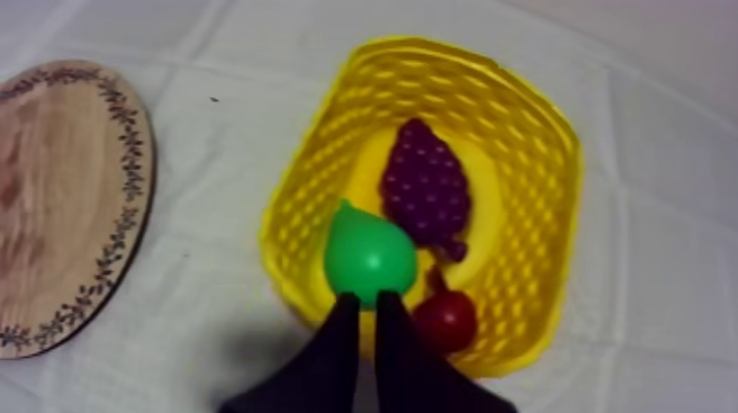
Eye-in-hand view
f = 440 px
(1) I'm trying to tell which is farther from the camera, the pear seen at (369, 254) or the surface at (528, 168).
Solution: the surface at (528, 168)
(2) The pear seen at (369, 254) is how far from the surface at (556, 20)? Round it.
Solution: 16 inches
(3) Camera-wise, the grapes seen at (424, 188) or the surface at (363, 144), which is closer?
Solution: the grapes seen at (424, 188)
(4) How far is the surface at (420, 242) from me, looking through this camera? Round it.
Solution: 12 inches
(5) How far is the grapes seen at (424, 188) from the surface at (239, 245)? Round it.
Solution: 6 inches
